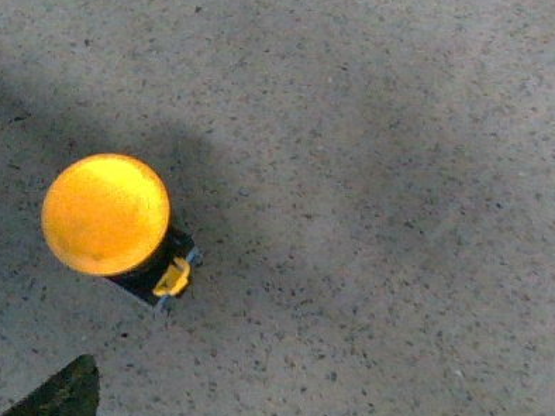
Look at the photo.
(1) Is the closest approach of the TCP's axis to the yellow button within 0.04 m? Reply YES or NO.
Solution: NO.
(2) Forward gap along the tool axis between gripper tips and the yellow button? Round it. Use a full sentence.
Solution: The gripper's remaining advance to be level with the yellow button is 0.08 m.
